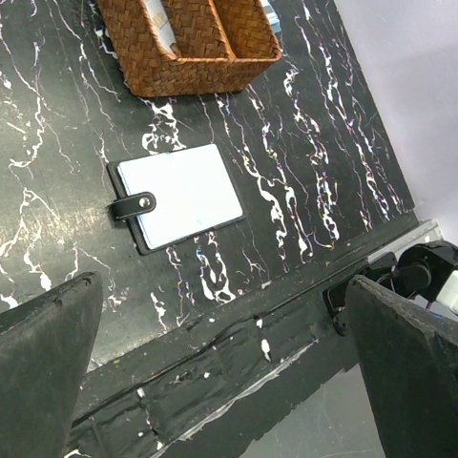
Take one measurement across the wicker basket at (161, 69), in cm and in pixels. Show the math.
Physical size ≈ 21.0 cm
Edges: (114, 48), (280, 48)
Size in the image = 280 - 114 = 166 px
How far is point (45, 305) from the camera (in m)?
0.106
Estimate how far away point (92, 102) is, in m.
0.441
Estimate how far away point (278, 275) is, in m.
0.544
